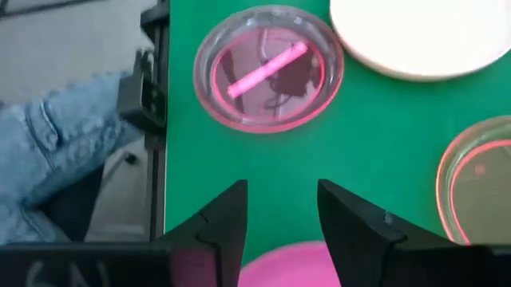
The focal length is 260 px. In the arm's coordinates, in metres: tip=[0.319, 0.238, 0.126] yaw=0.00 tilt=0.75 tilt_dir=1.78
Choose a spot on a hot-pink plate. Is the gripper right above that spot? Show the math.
Hot-pink plate: pixel (291, 263)
Spot straight below the gripper: (298, 217)
Error right in the image ~ -0.007 m
Error up in the image ~ -0.037 m
Image right, in the arm's axes = (cos(yaw), sin(yaw)) = (cos(0.00), sin(0.00)) = (1.000, 0.000)
Image up, in the arm's axes = (-sin(yaw), cos(yaw)) = (0.000, 1.000)
Move = error right * image right + error up * image up = -0.007 * (1.000, 0.000) + (-0.037) * (0.000, 1.000) = (-0.007, -0.037) m
Target = tip + move = (0.319, 0.238) + (-0.007, -0.037) = (0.312, 0.201) m
Distance to move = sqrt((-0.007)**2 + (-0.037)**2) = 0.038 m
Lined up (within 0.02 m)? 0.038 >= 0.02, so no
